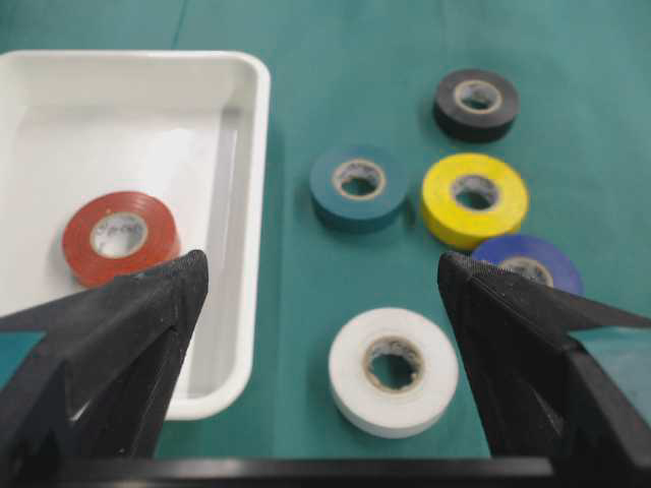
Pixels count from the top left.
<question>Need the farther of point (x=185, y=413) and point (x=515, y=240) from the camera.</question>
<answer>Point (x=515, y=240)</answer>
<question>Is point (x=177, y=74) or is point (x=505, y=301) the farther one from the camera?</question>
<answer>Point (x=177, y=74)</answer>
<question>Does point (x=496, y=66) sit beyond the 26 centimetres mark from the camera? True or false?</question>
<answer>True</answer>
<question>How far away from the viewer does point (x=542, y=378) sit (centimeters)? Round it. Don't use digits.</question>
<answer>Eleven centimetres</answer>
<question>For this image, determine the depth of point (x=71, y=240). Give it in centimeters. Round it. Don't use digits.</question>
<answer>Forty-three centimetres</answer>
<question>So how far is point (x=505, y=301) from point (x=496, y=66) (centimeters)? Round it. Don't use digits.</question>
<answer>Forty-nine centimetres</answer>
